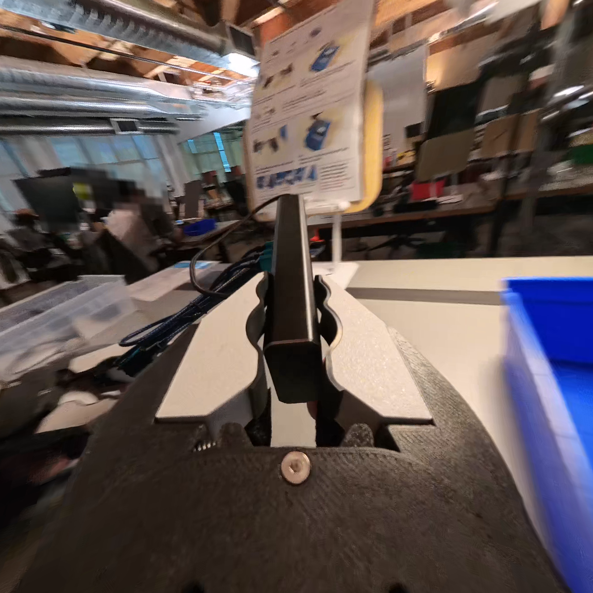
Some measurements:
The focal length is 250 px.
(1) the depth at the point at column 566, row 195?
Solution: 1.2 metres
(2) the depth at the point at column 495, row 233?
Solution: 1.4 metres
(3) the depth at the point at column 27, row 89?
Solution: 3.5 metres
